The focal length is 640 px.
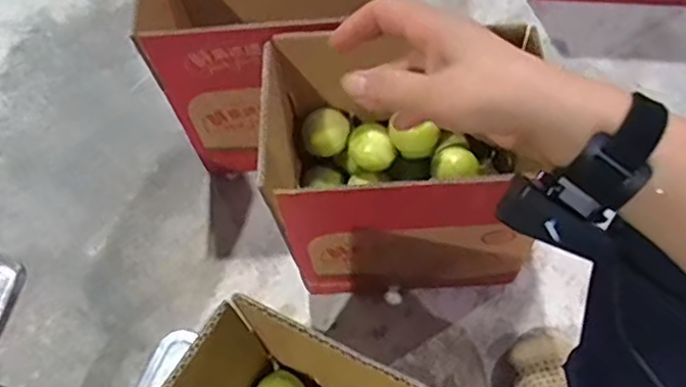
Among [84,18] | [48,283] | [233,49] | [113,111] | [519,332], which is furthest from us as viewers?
[84,18]

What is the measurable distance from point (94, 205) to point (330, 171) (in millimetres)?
352

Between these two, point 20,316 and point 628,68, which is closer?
point 20,316

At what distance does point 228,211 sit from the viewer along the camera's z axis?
892 mm

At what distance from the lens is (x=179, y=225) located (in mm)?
869

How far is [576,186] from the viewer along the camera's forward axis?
13.76 inches

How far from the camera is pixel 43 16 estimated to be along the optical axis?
3.482ft

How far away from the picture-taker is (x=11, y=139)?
3.141 ft

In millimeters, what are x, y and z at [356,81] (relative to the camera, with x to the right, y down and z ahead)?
(8, -63, 358)

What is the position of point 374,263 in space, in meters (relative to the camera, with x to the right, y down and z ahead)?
(0.035, 0.078, 0.706)

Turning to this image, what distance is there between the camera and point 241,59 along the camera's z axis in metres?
0.682

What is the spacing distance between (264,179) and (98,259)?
40.2cm

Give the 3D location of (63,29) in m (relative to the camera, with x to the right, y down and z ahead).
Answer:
(-0.448, -0.264, 1.051)

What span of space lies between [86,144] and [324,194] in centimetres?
50.7

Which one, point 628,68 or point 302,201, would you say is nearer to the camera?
point 302,201

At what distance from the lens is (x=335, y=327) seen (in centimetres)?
80.3

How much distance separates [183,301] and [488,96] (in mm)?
601

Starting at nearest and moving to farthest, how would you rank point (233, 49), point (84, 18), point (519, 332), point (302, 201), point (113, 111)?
point (302, 201) < point (233, 49) < point (519, 332) < point (113, 111) < point (84, 18)

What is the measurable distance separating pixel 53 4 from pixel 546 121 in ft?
3.228

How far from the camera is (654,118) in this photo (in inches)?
12.93

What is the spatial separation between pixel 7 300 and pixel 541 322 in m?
0.580

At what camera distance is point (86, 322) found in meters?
0.826
